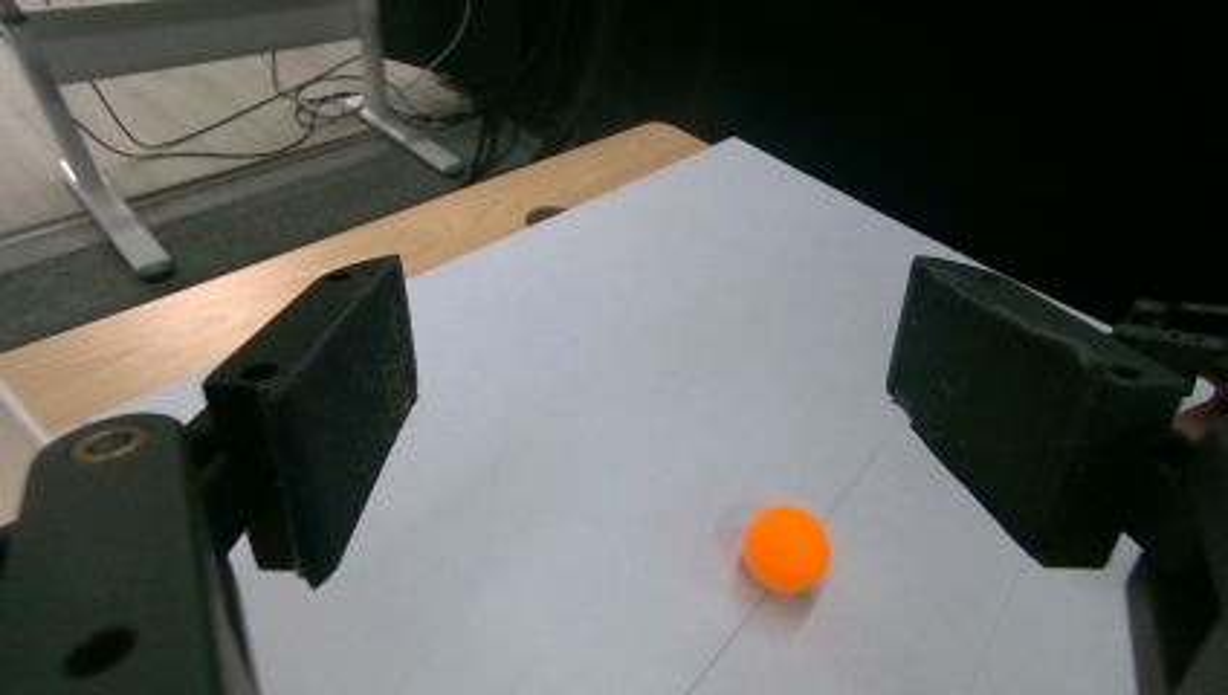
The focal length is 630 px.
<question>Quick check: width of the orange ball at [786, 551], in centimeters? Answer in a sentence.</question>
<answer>For the orange ball at [786, 551], the width is 3.9 centimeters.</answer>
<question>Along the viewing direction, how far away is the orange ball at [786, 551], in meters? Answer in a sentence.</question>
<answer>In this image, the depth of the orange ball at [786, 551] is roughly 0.287 meters.</answer>
